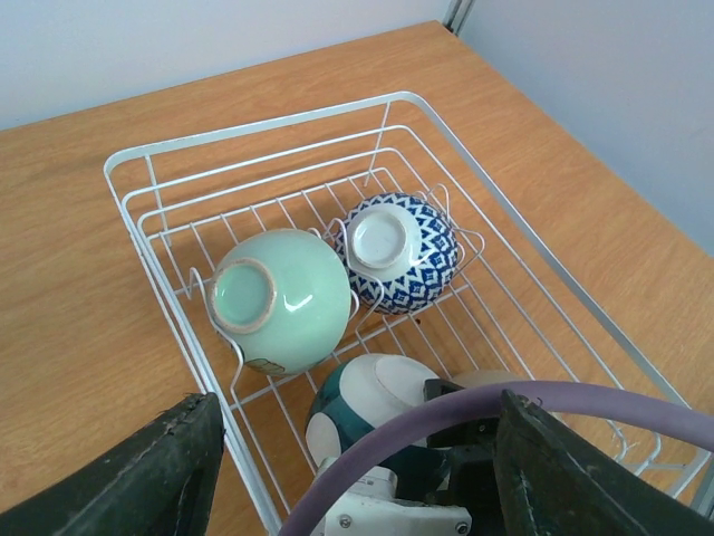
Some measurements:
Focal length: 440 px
The blue patterned bowl seen at (399, 242) is the destination. Which way should the glossy mint bowl seen at (279, 290) be pushed: left or right?
Answer:
Right
Is the glossy mint bowl seen at (279, 290) less broad than 20 cm? Answer yes or no.
Answer:
Yes
